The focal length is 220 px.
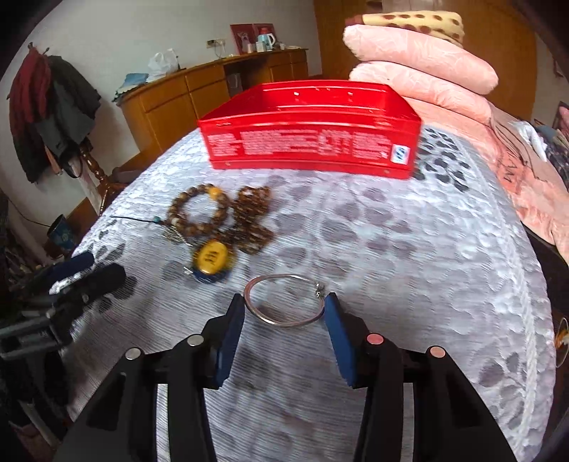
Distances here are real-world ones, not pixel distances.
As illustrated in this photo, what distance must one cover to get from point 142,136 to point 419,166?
1.781 metres

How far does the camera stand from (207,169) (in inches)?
10.45

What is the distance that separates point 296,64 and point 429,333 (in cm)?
288.0

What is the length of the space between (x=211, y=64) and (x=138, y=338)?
190.3cm

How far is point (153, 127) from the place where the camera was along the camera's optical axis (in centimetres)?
114.8

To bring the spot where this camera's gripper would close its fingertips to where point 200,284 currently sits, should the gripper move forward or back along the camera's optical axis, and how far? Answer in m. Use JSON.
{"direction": "forward", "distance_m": 0.023}

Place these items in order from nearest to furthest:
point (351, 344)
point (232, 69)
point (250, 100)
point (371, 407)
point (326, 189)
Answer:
point (371, 407) → point (351, 344) → point (326, 189) → point (250, 100) → point (232, 69)

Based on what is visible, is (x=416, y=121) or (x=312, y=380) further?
(x=416, y=121)

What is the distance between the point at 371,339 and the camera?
7.3cm

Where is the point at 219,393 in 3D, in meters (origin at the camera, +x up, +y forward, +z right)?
(-0.087, 0.100, -0.037)

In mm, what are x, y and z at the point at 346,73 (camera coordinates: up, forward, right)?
(2934, 2847, 1085)

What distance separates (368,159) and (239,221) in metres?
0.140

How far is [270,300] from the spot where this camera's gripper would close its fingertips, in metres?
0.014

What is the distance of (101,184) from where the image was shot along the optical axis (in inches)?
43.91

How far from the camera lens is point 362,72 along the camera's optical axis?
2.181ft

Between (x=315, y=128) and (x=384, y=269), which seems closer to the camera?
(x=384, y=269)

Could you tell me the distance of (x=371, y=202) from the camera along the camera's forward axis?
0.610ft

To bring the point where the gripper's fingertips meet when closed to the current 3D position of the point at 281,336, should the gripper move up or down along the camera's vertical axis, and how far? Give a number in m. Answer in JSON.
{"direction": "down", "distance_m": 0.019}

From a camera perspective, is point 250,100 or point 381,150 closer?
point 381,150

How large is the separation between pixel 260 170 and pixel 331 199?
3.80 inches

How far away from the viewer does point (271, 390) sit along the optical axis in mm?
101

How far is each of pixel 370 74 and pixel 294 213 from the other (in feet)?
2.863

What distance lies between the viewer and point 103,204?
1134 mm

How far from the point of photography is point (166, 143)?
1297 mm

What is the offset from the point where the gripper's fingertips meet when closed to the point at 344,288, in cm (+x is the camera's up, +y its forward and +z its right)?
(0.6, 0.7, 3.8)

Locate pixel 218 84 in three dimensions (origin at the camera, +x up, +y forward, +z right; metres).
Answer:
(1.289, 1.374, -0.539)

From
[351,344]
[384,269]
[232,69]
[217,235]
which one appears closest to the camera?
[351,344]
